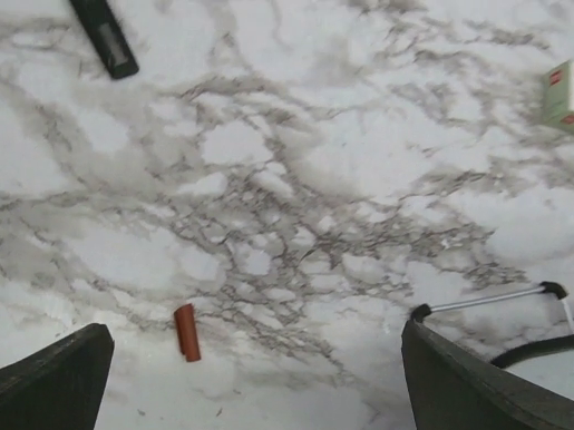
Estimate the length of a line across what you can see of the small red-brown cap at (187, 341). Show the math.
Physical span ~ 4.1 cm
Edge pixels: (182, 305), (191, 361)
Span in the image = sqrt((191 - 182)**2 + (361 - 305)**2) = 57 px
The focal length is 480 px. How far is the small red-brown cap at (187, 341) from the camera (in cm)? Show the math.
Depth = focal length * physical span / span in the image = 480 * 4.1 / 57 = 34.5 cm
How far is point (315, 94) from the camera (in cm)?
42.0
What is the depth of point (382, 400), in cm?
38.9
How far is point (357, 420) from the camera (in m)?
0.381
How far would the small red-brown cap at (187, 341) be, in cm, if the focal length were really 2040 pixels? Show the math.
Depth = focal length * physical span / span in the image = 2040 * 4.1 / 57 = 146.7 cm
